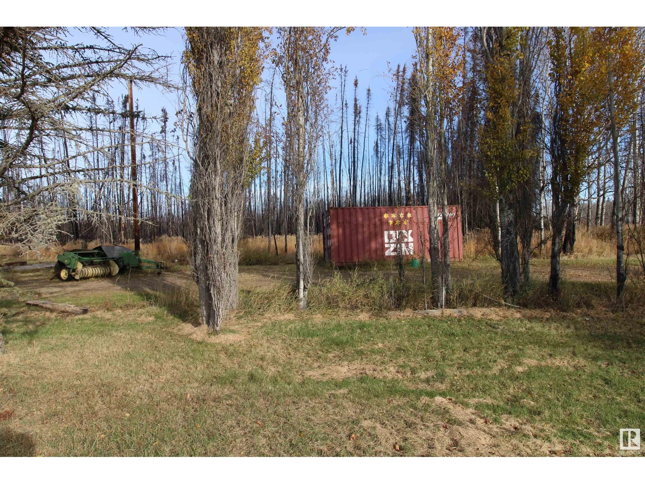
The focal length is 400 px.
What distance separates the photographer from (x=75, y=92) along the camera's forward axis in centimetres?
488

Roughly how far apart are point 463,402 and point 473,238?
48.6 ft

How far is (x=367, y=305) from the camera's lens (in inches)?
320

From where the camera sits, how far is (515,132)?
791 cm

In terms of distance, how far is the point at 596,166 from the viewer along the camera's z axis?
7426mm

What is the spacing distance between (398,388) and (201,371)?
8.39 feet

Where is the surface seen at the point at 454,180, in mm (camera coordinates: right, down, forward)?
(4403, -2070, 13266)

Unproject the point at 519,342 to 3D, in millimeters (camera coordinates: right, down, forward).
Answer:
(2986, 1516, 6000)

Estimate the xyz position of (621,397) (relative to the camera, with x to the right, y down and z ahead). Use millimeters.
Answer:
(3192, 1664, 4234)

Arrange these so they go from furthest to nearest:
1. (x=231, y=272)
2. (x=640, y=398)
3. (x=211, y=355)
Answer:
(x=231, y=272)
(x=211, y=355)
(x=640, y=398)

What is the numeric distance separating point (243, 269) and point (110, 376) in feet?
35.8

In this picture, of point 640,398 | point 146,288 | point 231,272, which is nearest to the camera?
point 640,398

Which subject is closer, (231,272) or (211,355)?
(211,355)

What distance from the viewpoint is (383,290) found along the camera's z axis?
8.26 meters

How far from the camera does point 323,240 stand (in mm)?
18281

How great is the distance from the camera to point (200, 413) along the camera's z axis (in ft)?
12.9

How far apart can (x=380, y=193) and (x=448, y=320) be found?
2500 cm

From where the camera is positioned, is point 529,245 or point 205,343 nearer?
point 205,343

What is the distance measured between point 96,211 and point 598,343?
7539 mm

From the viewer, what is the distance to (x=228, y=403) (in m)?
4.22

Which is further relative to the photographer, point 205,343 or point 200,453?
point 205,343

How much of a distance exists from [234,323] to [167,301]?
2.51 m

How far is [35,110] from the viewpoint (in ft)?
15.3
